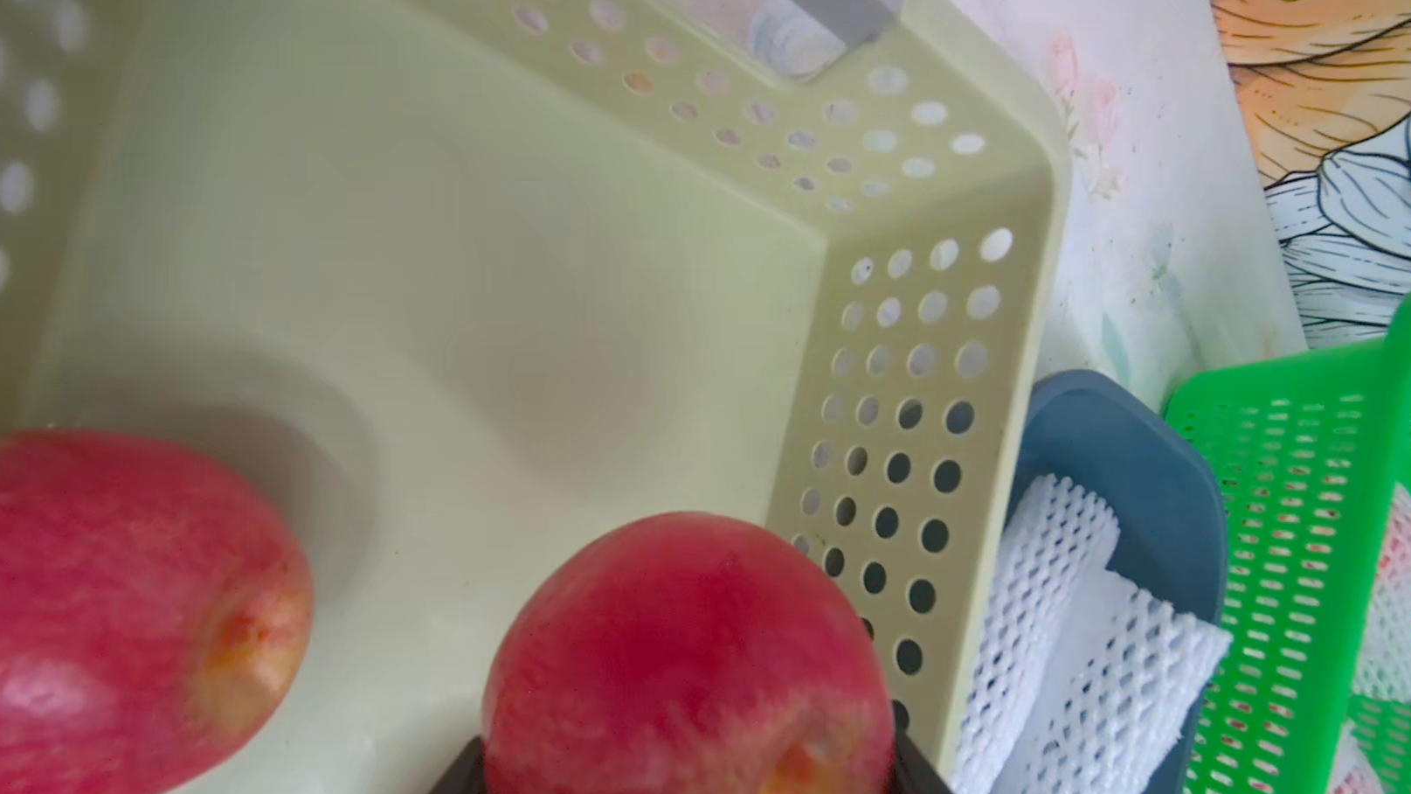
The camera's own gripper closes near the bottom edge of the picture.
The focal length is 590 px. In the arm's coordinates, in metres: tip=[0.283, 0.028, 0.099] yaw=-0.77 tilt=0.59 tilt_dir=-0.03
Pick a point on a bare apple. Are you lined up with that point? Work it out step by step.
Bare apple: at (688, 657)
Where the gripper would land: (693, 769)
Error right in the image ≈ -0.009 m
Error up in the image ≈ 0.027 m
Image right, in the arm's axes = (cos(yaw), sin(yaw)) = (cos(-0.77), sin(-0.77)) = (0.718, -0.696)
Image up, in the arm's axes = (-sin(yaw), cos(yaw)) = (0.696, 0.718)
Move = error right × image right + error up × image up = -0.009 × (0.718, -0.696) + 0.027 × (0.696, 0.718) = (0.012, 0.026) m
Goal = tip + move = (0.283, 0.028) + (0.012, 0.026) = (0.295, 0.054) m
Length of the move = √(0.012² + 0.026²) = 0.029 m
Lined up (within 0.02 m)? 0.029 ≥ 0.02, so no
